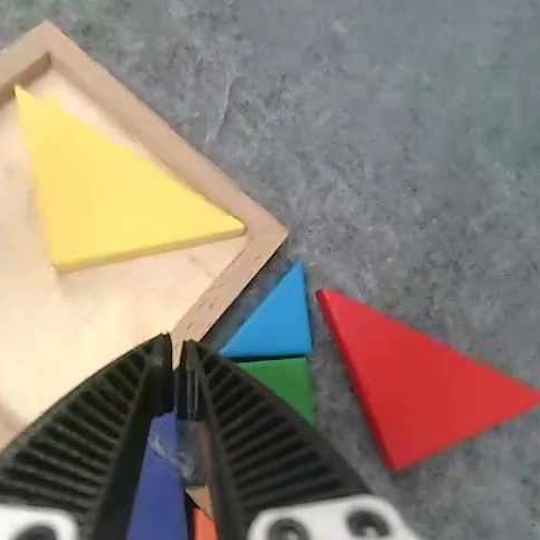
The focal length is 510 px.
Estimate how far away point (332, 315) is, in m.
0.188
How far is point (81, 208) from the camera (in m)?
0.183
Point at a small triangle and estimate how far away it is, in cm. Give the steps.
Location: (276, 331)
Edge pixels: (259, 306), (311, 351)
Apparent span = sqrt((311 - 259)**2 + (351 - 306)**2) = 69 px
Real span ~ 2.4 cm
Distance from the camera = focal length * real span / apparent span = 510 * 2.4 / 69 = 17.7 cm
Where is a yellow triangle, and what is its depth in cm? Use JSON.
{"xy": [108, 205], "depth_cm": 18.5}
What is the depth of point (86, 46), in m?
0.206
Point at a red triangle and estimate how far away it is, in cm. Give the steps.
Location: (425, 396)
Edge pixels: (380, 451), (434, 341)
Apparent span = sqrt((434 - 380)**2 + (451 - 341)**2) = 123 px
Real span ~ 4.5 cm
Distance from the camera = focal length * real span / apparent span = 510 * 4.5 / 123 = 18.7 cm
